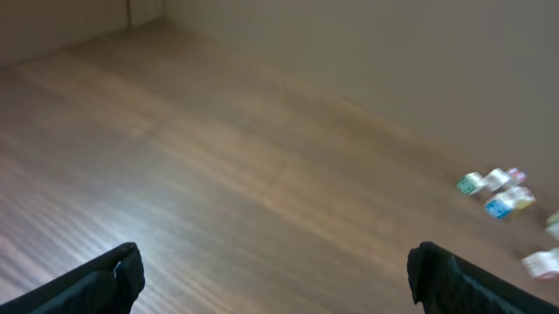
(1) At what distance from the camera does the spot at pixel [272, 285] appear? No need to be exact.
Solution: The camera is 32 centimeters from the spot at pixel [272, 285].
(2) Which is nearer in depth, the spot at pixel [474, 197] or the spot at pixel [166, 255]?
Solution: I'd say the spot at pixel [166, 255].
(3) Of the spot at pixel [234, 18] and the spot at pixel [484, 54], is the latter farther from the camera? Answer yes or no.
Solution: No
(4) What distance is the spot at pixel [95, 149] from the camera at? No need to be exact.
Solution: Close to 39 centimeters.
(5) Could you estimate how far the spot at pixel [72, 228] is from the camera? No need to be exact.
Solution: Its depth is about 31 centimeters.
